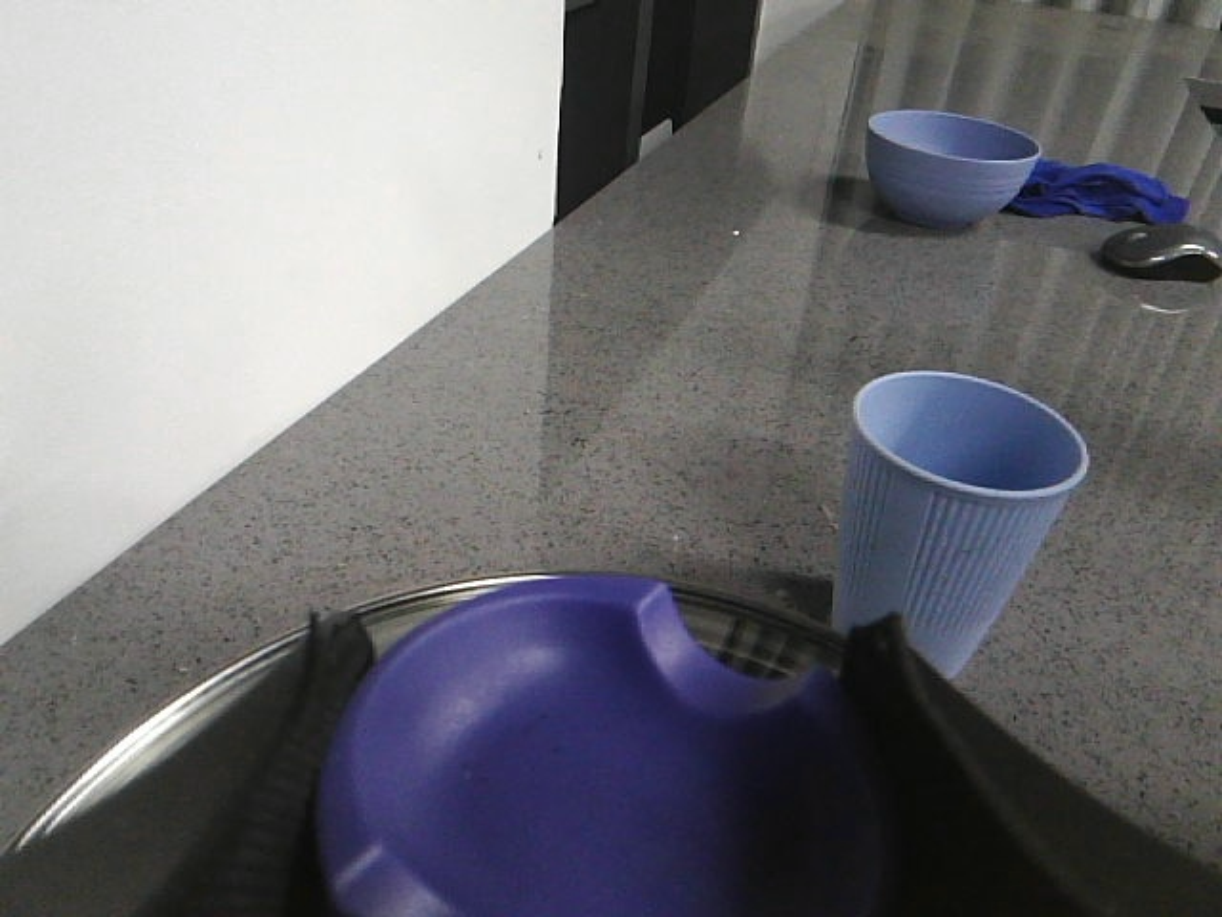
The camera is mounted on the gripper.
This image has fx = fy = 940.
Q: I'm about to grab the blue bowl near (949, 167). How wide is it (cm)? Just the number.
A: 13.0
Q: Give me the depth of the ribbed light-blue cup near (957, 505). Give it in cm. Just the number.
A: 31.0
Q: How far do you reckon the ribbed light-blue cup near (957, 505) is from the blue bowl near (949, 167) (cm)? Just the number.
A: 52.1
